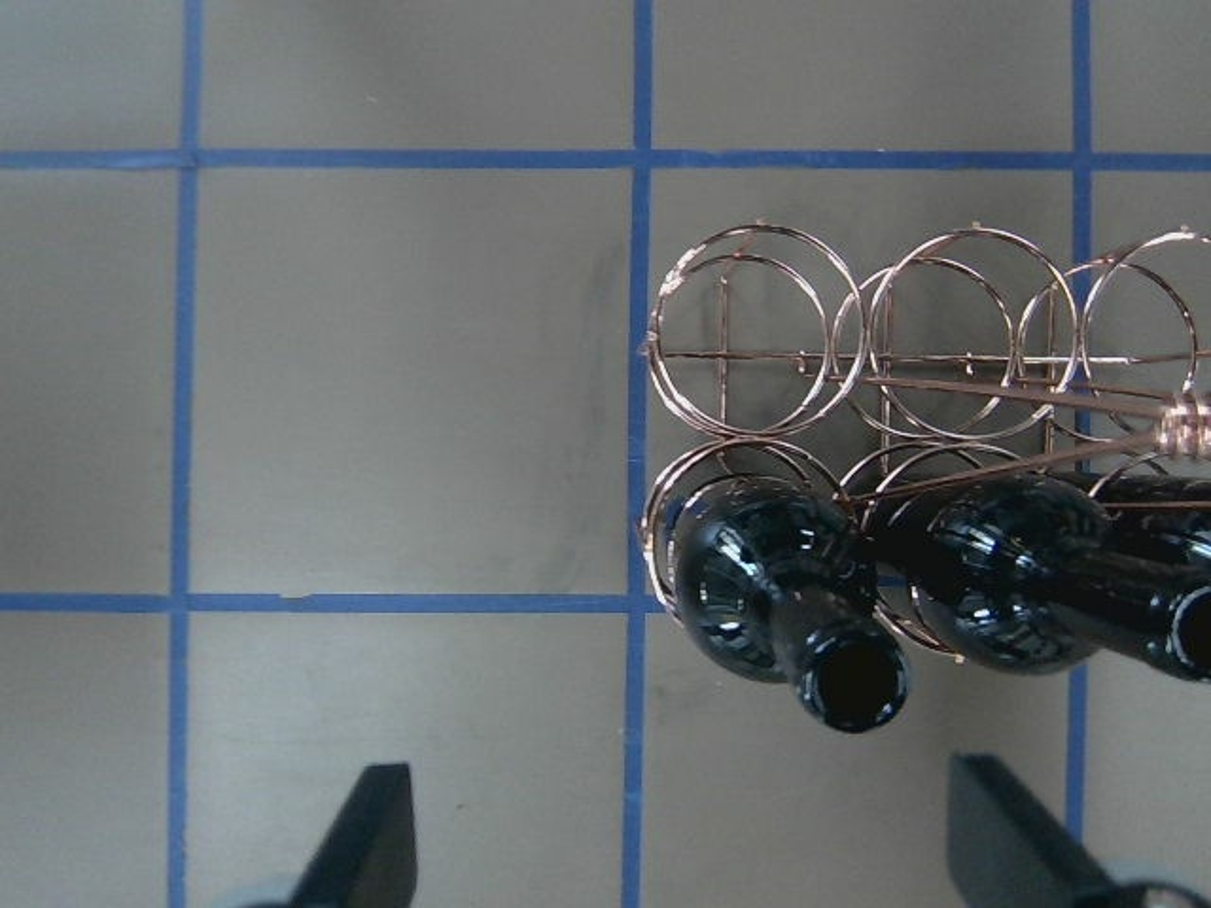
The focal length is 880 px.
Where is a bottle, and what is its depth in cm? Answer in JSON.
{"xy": [771, 566], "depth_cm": 29.2}
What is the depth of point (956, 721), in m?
0.472
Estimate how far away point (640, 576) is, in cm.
47.1
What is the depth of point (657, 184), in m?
0.465
